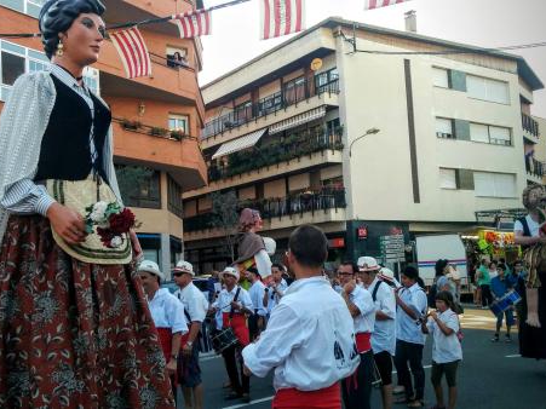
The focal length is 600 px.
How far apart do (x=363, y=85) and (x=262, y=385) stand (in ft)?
93.8

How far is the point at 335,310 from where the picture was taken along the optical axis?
387 centimetres

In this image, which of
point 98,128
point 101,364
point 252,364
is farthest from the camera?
point 252,364

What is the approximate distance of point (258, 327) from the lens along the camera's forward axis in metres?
11.9

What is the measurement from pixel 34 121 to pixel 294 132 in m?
37.1

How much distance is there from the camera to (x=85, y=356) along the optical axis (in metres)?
2.31

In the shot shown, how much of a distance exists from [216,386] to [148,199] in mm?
17609

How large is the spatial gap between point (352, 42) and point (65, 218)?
3474 cm

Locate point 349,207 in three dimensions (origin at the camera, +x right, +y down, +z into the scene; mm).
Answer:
(4472, 178, 35448)

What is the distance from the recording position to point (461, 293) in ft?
97.6

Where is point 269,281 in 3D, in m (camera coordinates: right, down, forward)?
(-0.06, 1.28, 10.01)

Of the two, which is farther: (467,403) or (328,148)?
(328,148)

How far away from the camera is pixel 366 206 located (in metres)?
36.0

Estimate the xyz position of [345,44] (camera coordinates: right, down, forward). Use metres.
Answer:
(4.33, -9.58, 36.00)

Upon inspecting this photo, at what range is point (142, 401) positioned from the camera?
2424mm

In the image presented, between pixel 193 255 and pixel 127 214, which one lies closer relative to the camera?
pixel 127 214

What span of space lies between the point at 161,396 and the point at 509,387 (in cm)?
827

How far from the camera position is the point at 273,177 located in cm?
4054

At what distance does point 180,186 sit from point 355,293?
27465mm

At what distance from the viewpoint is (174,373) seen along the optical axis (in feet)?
22.1

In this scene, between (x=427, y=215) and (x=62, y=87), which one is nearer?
(x=62, y=87)

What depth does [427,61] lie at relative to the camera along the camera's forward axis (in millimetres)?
39445

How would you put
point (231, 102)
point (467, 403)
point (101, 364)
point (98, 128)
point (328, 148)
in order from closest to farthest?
1. point (101, 364)
2. point (98, 128)
3. point (467, 403)
4. point (328, 148)
5. point (231, 102)
